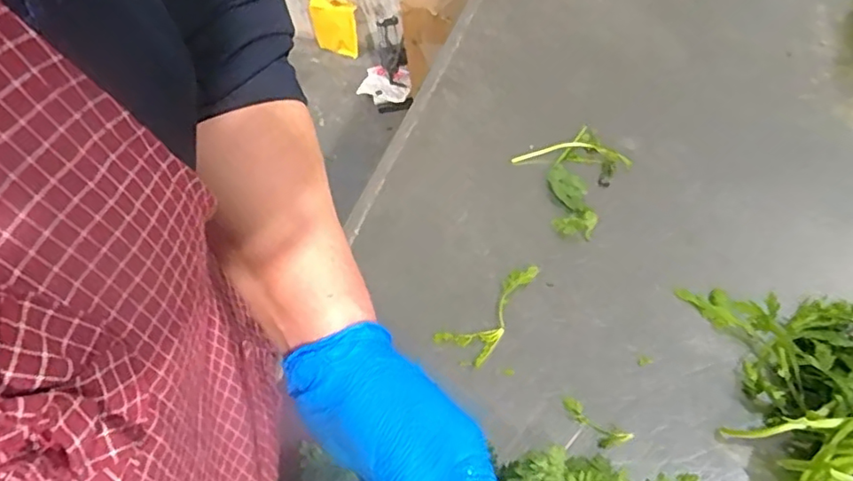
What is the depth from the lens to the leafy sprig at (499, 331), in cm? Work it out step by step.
Edges: (439, 343), (535, 265)
Physical size parallel to the image plane ~ 11.1 cm
Size in the image = sqrt((535 - 439)**2 + (343 - 265)**2) = 124 px
Focal length ~ 590 px
Distance from the camera = focal length * physical size / size in the image = 590 * 11.1 / 124 = 52.8 cm
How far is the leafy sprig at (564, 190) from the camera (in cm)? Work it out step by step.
Edges: (532, 150), (589, 238)
Physical size parallel to the image plane ~ 10.9 cm
Size in the image = sqrt((589 - 532)**2 + (238 - 150)**2) = 105 px
Distance from the camera = focal length * physical size / size in the image = 590 * 10.9 / 105 = 61.2 cm
